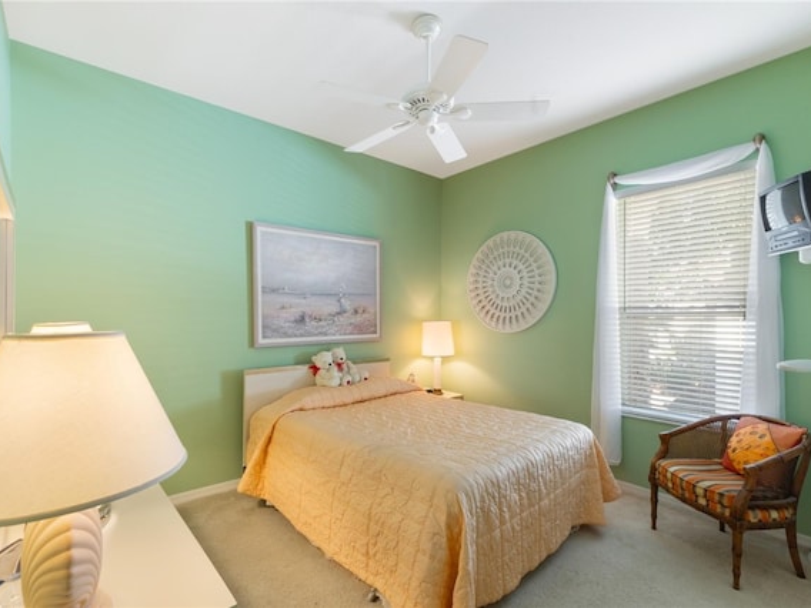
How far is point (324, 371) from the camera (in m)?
3.24
